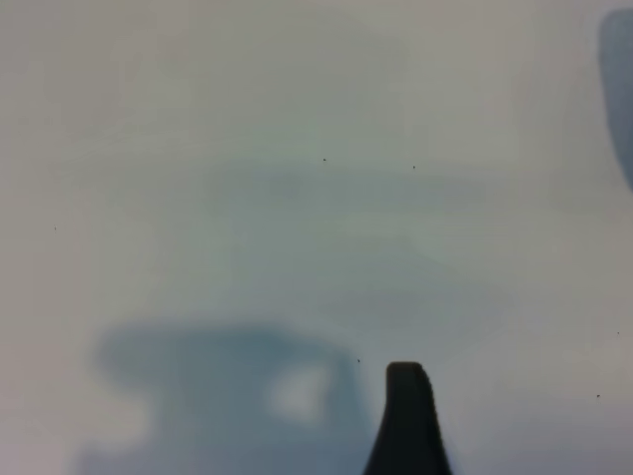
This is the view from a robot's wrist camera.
Could you check if the point at x=5, y=57 is closer to the camera than 220 mm? (yes/no)
=> no
Please report the distance between the lens and the point at x=225, y=234. [millimetres] No need to be exact. Tell me briefly.
=> Depth: 279 mm.
Guess how far the point at x=110, y=16 is from the lens. [millimetres] No need to be exact. Tell me briefly.
=> Estimated at 356 mm.
